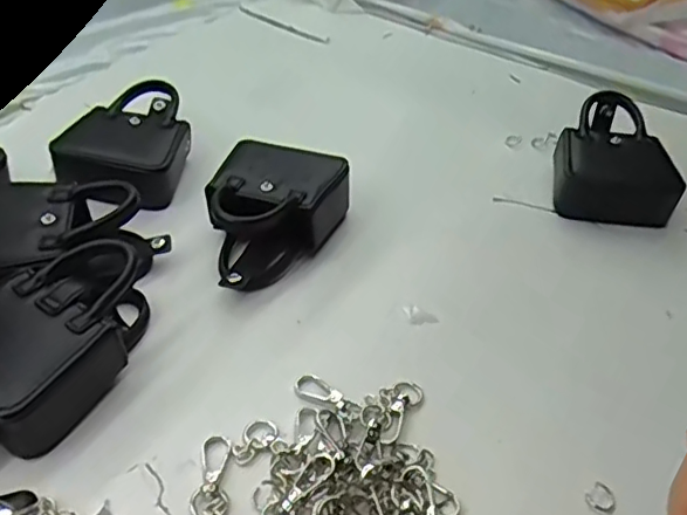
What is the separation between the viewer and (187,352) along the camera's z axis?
345mm

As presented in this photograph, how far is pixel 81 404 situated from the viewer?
0.299 meters

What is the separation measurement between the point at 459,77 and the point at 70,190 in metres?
0.356

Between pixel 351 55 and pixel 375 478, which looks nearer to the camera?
pixel 375 478

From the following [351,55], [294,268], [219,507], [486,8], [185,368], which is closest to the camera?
[219,507]

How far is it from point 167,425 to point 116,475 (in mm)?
32

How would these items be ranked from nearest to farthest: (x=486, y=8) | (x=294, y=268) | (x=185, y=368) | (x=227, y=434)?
(x=227, y=434), (x=185, y=368), (x=294, y=268), (x=486, y=8)

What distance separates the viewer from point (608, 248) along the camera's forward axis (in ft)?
1.495

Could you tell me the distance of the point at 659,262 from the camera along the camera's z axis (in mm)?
446

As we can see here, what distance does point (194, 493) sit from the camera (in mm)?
284

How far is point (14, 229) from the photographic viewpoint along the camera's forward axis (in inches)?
13.77

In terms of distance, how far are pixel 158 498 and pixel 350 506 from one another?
3.23 inches

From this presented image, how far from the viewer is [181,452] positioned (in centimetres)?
29.8

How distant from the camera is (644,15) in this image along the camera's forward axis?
2.152 feet

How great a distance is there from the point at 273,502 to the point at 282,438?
3.1cm

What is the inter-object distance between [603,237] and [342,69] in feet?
0.848

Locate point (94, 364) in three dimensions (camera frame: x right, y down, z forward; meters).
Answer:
(-0.113, 0.049, 0.301)

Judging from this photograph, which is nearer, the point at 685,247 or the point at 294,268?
the point at 294,268

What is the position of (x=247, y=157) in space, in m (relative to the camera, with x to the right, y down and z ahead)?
(-0.060, -0.062, 0.412)

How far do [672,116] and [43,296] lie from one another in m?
0.519

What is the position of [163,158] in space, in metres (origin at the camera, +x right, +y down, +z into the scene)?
(-0.112, -0.061, 0.411)

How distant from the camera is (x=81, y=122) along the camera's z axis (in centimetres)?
43.7

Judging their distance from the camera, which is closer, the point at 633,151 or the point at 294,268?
the point at 294,268
